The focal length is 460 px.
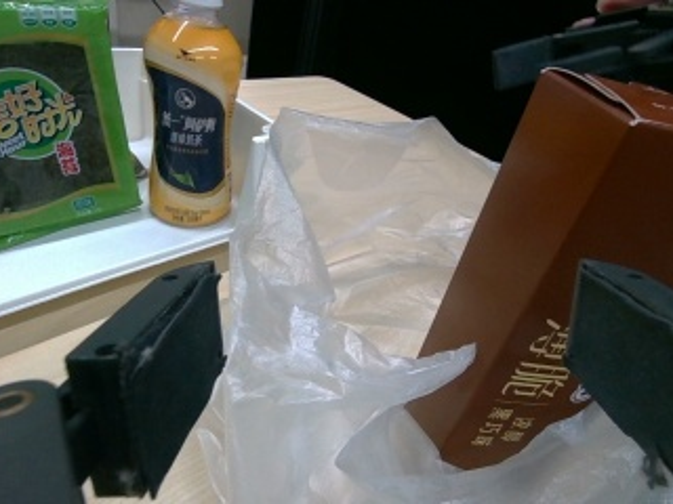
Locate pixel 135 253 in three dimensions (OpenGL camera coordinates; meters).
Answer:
(-0.134, -0.001, -0.311)

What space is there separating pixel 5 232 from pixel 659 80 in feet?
1.224

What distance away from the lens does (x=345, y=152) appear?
0.225m

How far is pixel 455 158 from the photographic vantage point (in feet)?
0.964

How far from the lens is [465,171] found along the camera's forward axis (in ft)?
0.990

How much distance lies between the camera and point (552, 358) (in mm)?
147

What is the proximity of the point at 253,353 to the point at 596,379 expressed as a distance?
98 mm

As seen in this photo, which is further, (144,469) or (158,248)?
(158,248)

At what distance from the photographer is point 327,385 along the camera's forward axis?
0.461ft

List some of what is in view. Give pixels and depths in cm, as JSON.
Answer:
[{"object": "carton", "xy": [598, 240], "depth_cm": 12.1}]

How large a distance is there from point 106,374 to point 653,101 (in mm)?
138

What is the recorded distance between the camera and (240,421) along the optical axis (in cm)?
13.3

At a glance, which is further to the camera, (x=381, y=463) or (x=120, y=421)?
(x=381, y=463)

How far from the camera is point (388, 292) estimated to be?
32.4cm

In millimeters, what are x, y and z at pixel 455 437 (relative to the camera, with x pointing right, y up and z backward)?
(46, -71, -172)

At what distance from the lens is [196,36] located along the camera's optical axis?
0.904ft

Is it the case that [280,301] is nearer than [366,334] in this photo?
Yes

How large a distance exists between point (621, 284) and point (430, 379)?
0.280 ft
